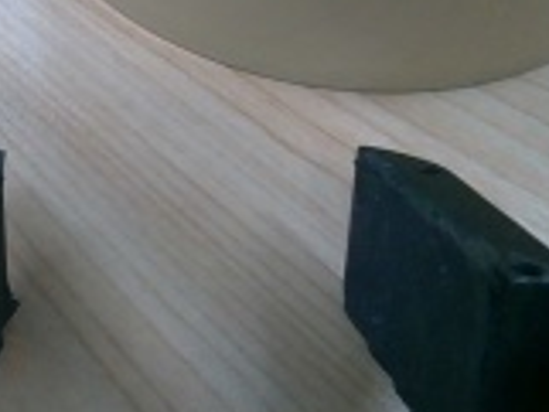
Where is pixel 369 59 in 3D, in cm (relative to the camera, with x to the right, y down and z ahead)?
(1.5, -2.4, 12.5)

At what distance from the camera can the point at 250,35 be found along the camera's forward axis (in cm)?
12.2

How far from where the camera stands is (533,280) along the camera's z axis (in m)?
0.07

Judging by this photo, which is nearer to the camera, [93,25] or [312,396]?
[312,396]

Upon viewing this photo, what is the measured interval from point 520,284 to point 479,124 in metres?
0.07

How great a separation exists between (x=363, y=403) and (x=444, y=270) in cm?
3.8

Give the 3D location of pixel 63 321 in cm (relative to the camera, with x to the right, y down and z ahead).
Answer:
(-3.0, 1.7, 10.4)

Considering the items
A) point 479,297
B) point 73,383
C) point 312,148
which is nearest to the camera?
point 479,297

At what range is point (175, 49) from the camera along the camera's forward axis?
13.0 centimetres

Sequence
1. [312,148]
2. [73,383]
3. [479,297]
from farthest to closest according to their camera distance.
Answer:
[312,148], [73,383], [479,297]

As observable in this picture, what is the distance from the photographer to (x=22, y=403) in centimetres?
9.8

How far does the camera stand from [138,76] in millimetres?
126

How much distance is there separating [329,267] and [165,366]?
0.095 feet

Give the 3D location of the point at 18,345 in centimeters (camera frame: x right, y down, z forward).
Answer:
(-3.6, 2.0, 10.1)

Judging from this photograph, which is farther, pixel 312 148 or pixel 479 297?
pixel 312 148

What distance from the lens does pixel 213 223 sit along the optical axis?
4.55 inches

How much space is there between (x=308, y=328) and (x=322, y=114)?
0.124 feet

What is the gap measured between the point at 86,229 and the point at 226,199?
2.2 cm

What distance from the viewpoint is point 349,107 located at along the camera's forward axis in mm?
131

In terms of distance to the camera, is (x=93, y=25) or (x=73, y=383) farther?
(x=93, y=25)

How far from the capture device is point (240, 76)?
130 mm

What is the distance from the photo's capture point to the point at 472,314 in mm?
72

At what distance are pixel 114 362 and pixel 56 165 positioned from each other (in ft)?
0.11
